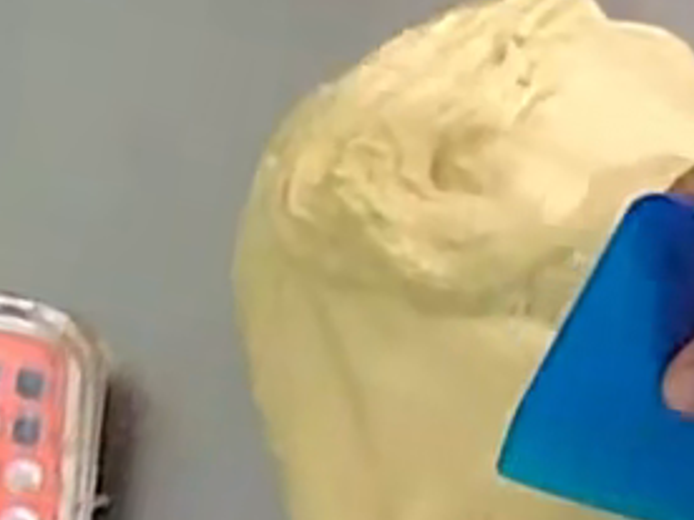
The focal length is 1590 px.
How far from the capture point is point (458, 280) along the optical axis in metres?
0.554

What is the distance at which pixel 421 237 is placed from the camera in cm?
55.6

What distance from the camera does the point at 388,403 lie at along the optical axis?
0.563 metres

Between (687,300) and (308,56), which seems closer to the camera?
(687,300)

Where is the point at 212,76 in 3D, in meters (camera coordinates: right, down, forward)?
(-0.064, -0.088, 0.775)

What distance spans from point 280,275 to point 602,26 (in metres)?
0.162

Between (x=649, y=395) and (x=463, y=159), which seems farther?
(x=463, y=159)

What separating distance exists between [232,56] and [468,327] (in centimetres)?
26.8

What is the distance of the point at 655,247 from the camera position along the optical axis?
460mm

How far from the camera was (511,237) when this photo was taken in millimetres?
551

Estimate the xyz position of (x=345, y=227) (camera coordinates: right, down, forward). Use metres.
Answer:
(0.000, -0.012, 0.570)

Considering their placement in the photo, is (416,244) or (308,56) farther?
(308,56)

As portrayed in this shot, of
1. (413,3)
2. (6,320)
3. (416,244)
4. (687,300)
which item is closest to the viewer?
(687,300)

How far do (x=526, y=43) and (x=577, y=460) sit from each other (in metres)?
0.188

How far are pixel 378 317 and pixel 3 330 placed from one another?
146 millimetres

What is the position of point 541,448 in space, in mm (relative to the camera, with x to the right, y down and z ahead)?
(59, 57, 476)

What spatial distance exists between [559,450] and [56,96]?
1.266 ft

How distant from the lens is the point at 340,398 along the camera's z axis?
1.881 ft

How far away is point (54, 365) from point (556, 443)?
0.733 feet

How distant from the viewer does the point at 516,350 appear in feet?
1.810

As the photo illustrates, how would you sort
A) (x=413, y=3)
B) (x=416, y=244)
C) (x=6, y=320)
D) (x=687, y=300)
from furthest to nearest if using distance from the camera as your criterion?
(x=413, y=3), (x=6, y=320), (x=416, y=244), (x=687, y=300)

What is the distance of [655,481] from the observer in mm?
473

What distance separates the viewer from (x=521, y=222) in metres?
0.553
